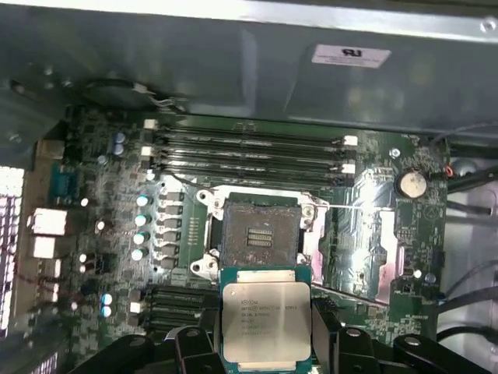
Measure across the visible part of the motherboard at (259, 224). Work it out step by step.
Physical span ~ 29.0 cm
Endpoints: (78, 235), (444, 213)
Apparent span = sqrt((444 - 78)**2 + (235 - 213)**2) = 367 px
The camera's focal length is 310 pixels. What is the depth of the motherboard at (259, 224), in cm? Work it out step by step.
Depth = focal length * physical span / apparent span = 310 * 29.0 / 367 = 24.5 cm
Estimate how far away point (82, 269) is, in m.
0.23
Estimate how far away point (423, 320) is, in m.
0.24
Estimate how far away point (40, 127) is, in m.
0.19
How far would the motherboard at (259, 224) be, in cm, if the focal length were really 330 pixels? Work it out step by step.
Depth = focal length * physical span / apparent span = 330 * 29.0 / 367 = 26.1 cm
